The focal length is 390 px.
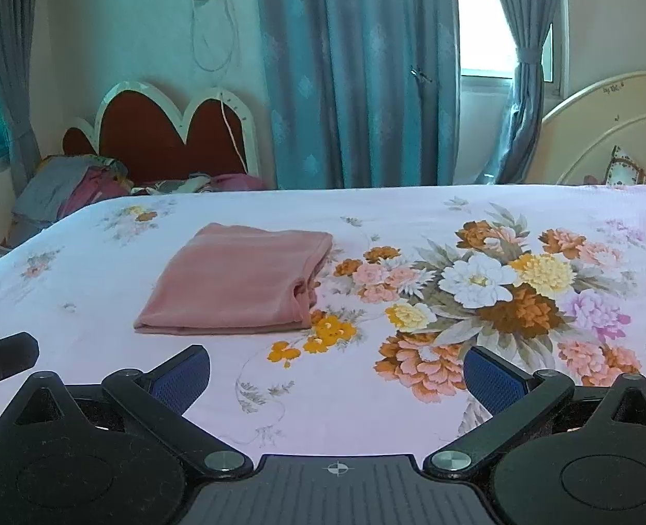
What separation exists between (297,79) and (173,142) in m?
0.778

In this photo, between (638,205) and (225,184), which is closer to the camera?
(638,205)

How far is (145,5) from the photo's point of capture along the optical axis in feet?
5.199

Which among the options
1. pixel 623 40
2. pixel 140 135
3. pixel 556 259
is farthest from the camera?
pixel 140 135

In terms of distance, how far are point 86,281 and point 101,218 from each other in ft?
1.151

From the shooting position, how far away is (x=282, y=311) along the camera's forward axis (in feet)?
1.609

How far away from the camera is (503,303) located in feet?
1.653

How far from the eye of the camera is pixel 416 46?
1.373 m

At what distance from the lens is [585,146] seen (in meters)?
1.401

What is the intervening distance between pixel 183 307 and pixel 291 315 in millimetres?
157

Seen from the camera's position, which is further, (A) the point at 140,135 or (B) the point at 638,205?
(A) the point at 140,135

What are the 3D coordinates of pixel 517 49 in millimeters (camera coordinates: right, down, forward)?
(792, -876, 1262)

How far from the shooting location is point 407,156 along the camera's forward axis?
1.642 m

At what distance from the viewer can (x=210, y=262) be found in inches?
23.80

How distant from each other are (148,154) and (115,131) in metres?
0.290

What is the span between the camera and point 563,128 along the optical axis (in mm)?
1402

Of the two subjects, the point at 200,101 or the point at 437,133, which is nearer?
the point at 437,133

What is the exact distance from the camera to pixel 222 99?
172.9 cm

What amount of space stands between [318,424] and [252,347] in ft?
0.482

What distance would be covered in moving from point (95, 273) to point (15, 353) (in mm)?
579

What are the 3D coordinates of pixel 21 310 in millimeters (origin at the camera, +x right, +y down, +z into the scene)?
(-580, 94, 572)

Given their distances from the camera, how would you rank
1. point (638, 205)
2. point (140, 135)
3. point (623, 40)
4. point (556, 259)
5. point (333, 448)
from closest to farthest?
point (333, 448) < point (556, 259) < point (638, 205) < point (623, 40) < point (140, 135)

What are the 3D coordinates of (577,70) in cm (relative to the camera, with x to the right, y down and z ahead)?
(114.1, -86.8, 130.5)
